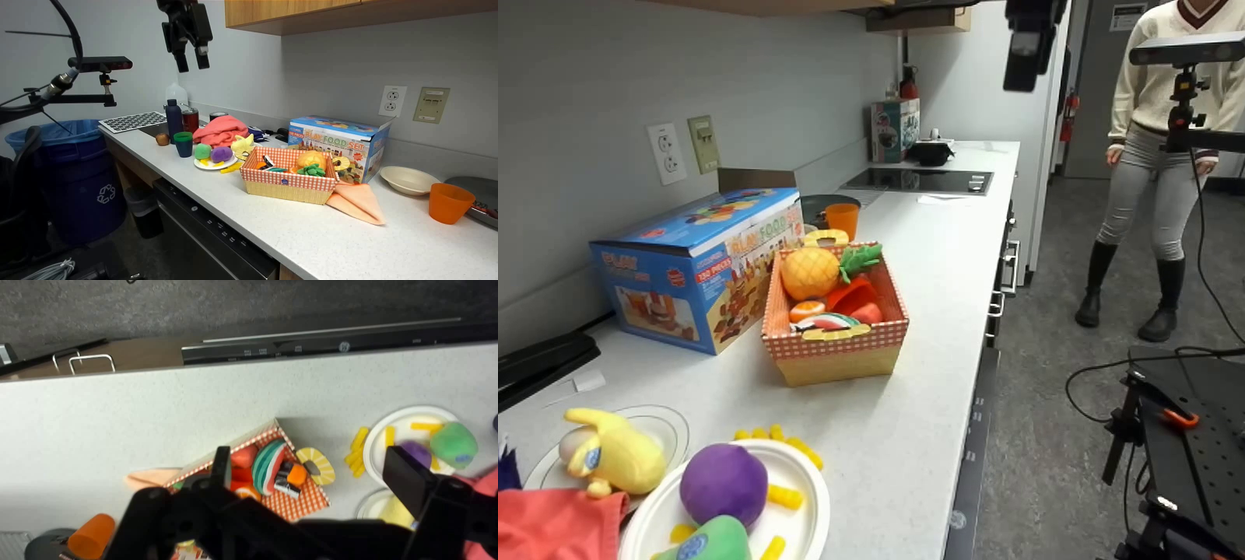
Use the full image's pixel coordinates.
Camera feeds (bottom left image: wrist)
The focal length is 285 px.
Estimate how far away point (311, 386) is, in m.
0.519
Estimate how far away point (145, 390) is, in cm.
55.5
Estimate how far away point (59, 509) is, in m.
0.718
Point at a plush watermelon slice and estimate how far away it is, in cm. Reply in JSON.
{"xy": [265, 468], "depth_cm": 53.0}
